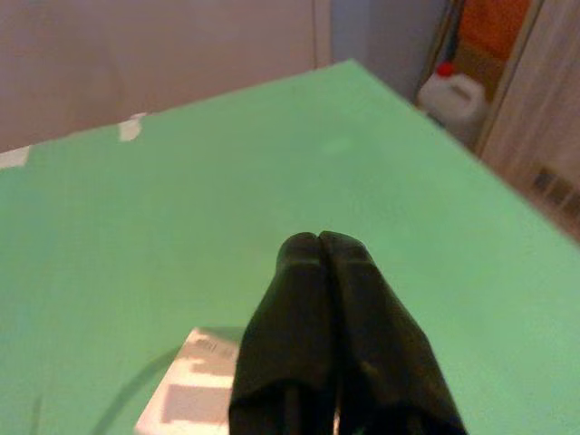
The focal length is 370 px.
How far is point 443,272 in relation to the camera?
0.707 feet

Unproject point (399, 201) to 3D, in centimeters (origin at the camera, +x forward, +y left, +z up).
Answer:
(25.4, -7.4, 1.2)

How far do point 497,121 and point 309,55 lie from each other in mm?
432

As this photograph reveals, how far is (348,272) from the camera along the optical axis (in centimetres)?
7.3

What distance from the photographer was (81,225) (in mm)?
275

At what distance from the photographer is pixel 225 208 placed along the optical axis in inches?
10.57

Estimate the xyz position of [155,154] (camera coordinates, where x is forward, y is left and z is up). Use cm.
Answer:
(32.3, 12.0, 5.7)

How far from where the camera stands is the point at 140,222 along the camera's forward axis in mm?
270

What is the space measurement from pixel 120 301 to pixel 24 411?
68mm

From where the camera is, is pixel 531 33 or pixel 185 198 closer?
pixel 185 198

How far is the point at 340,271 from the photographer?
7.4 cm

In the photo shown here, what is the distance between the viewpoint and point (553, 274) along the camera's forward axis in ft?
0.681

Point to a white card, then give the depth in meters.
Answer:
[195,394], 0.183 meters

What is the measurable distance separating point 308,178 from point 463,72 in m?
0.773

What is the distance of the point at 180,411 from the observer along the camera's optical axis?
178 millimetres

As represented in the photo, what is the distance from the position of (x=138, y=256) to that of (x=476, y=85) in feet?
2.714

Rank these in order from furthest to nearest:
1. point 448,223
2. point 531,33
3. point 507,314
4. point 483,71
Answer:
point 483,71, point 531,33, point 448,223, point 507,314

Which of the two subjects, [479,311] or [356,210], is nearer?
[479,311]
